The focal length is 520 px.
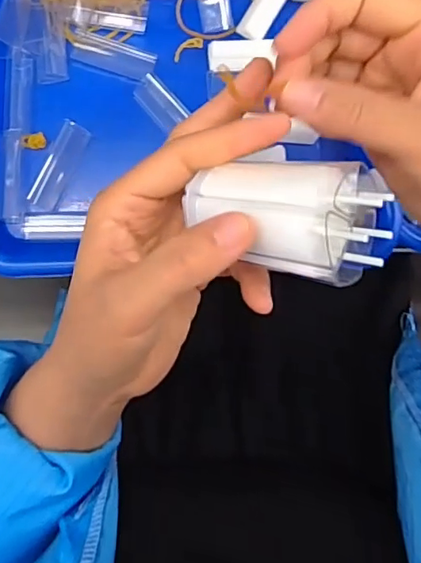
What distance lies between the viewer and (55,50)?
29.9cm

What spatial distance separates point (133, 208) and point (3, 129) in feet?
0.44

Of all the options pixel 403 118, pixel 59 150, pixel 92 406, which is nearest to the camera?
pixel 403 118

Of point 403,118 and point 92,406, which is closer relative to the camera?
point 403,118

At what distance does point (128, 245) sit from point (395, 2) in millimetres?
140

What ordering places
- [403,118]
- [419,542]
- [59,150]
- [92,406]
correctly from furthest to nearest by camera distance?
[59,150] → [419,542] → [92,406] → [403,118]

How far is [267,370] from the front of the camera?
1.377ft

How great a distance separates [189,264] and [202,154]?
48mm

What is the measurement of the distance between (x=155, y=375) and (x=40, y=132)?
0.16 metres

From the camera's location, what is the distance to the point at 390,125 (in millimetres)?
196

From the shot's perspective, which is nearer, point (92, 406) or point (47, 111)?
point (92, 406)

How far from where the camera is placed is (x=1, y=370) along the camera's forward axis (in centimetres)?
27.2

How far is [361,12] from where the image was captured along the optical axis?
202mm

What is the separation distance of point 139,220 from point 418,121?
0.362 feet

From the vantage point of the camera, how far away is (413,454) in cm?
31.6

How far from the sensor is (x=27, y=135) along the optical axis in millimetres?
299

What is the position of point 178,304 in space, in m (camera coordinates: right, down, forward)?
(-0.016, 0.009, 0.249)

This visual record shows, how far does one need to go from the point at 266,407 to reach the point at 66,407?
0.20 meters

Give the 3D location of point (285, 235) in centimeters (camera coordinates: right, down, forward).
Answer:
(2.5, -1.7, 18.9)

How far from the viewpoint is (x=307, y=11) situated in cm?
19.7

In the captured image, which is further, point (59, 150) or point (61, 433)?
point (59, 150)

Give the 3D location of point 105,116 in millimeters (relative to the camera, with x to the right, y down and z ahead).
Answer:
(-68, -107, 324)

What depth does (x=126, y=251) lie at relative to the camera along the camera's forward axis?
0.702ft
